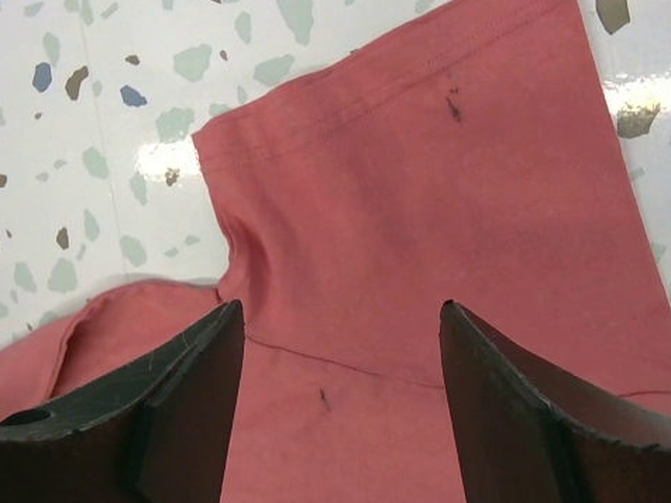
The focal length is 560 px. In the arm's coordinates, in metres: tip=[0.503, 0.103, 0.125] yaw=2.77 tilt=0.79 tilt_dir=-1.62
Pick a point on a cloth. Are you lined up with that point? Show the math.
Cloth: at (441, 166)
Spot straight below the gripper: (413, 257)
Offset right in the image ≈ 0.012 m
Offset up in the image ≈ 0.041 m
Image right, in the arm's axes = (cos(yaw), sin(yaw)) = (cos(2.77), sin(2.77)) = (-0.932, 0.363)
Image up, in the arm's axes = (-sin(yaw), cos(yaw)) = (-0.363, -0.932)
Move = offset right · image right + offset up · image up = 0.012 · (-0.932, 0.363) + 0.041 · (-0.363, -0.932) = (-0.026, -0.034) m
Goal = tip + move = (0.503, 0.103) + (-0.026, -0.034) = (0.477, 0.069) m
Length of the move = √((-0.026)² + (-0.034)²) = 0.043 m
Lined up (within 0.02 m)? 0.043 ≥ 0.02, so no
